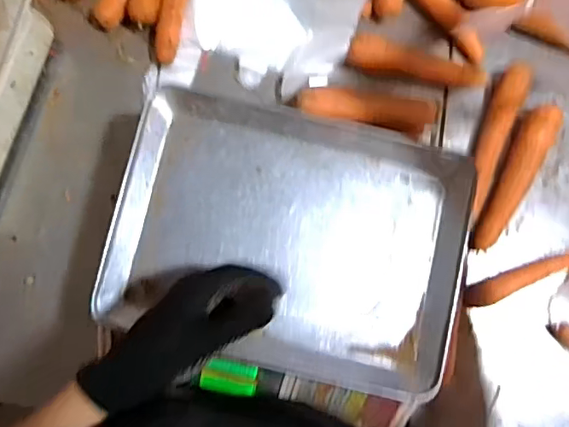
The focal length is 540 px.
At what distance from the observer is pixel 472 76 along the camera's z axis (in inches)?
26.53

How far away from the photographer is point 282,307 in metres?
0.51

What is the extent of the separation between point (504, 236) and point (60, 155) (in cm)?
53.6

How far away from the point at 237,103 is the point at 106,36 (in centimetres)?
25.1

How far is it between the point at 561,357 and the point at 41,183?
647mm

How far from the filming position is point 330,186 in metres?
0.53

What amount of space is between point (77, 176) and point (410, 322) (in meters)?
0.41

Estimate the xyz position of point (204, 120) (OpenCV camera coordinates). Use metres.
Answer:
(-0.079, -0.091, 0.528)

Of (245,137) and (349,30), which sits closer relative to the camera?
(245,137)

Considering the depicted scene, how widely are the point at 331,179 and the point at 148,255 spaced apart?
0.633 feet

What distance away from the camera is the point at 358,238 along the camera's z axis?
0.52 meters

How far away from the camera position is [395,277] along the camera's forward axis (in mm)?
517

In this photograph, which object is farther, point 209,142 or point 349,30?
point 349,30

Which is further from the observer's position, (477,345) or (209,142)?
(477,345)

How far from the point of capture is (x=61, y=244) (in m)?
0.62

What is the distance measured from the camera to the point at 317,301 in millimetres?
514

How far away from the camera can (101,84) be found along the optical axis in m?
0.65

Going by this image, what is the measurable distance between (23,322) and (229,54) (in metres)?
0.40

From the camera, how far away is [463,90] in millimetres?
674

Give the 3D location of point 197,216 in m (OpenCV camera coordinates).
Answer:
(-0.085, 0.003, 0.521)

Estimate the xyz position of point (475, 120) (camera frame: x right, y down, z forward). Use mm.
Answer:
(234, -113, 667)
